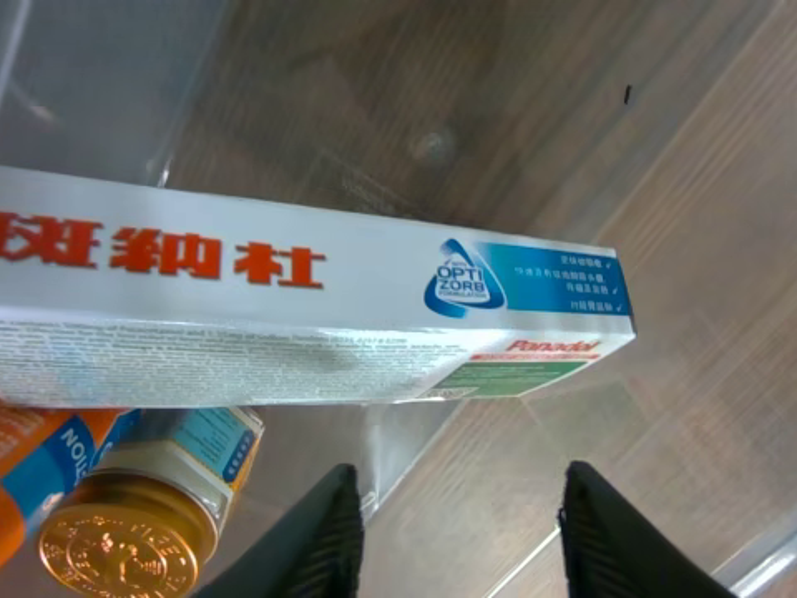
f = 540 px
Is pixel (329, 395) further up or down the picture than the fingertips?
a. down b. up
b
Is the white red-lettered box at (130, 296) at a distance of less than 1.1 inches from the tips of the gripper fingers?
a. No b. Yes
a
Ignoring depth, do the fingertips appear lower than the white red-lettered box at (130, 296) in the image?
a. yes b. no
a
